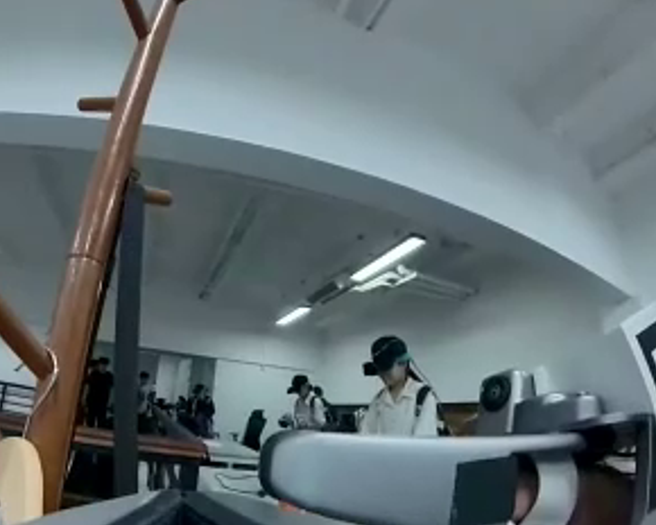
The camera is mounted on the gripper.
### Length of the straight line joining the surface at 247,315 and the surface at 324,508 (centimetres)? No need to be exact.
538

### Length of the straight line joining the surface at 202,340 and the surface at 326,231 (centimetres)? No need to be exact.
244

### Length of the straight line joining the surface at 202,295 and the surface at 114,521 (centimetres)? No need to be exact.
523

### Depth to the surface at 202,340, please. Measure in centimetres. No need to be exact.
479

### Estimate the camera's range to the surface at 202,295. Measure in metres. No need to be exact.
4.95

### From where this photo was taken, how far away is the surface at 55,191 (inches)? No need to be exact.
107

